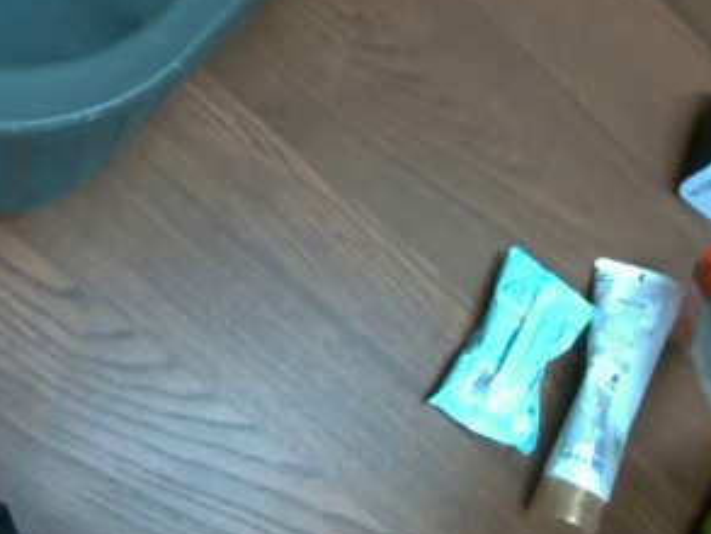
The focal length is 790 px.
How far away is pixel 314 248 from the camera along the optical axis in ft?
1.75

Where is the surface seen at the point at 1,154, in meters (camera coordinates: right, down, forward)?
(-0.137, -0.044, 0.319)

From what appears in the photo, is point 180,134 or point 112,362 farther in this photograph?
point 180,134

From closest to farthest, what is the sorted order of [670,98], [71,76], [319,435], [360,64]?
[71,76], [319,435], [360,64], [670,98]

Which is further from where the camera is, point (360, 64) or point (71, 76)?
point (360, 64)

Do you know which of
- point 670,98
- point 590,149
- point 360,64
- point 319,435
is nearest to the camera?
point 319,435

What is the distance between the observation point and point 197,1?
0.31 m

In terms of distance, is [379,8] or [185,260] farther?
[379,8]

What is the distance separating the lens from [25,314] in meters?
0.46

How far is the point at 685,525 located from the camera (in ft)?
1.95

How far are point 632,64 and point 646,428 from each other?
0.32 metres

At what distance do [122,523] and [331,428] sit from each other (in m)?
0.13

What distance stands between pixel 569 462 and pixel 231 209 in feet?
0.91

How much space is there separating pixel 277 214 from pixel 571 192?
24.5 cm

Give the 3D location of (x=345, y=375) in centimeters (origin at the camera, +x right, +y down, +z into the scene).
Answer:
(-0.5, 7.1, 52.1)

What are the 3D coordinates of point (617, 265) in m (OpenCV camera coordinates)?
(0.208, -0.001, 0.609)

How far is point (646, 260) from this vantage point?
2.088ft

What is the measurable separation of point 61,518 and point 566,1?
0.55 meters

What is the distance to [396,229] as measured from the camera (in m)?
0.56

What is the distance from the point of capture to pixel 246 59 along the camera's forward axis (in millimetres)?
544

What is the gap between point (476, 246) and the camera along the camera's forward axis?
0.58 m

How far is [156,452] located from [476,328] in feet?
0.76

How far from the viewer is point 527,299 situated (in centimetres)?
55.5
